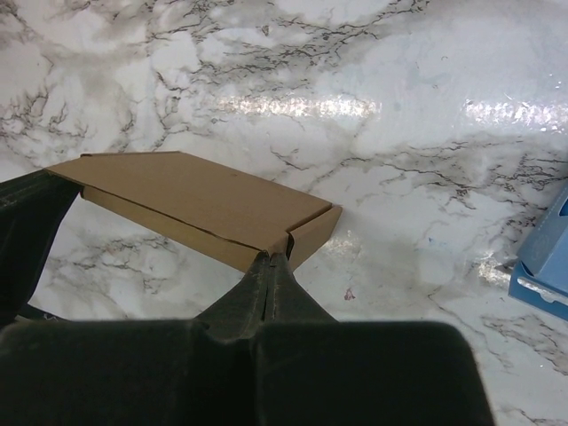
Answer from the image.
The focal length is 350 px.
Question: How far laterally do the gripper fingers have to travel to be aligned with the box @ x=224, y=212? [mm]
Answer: 25 mm to the left.

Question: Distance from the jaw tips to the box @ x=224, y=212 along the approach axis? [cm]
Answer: 3 cm.

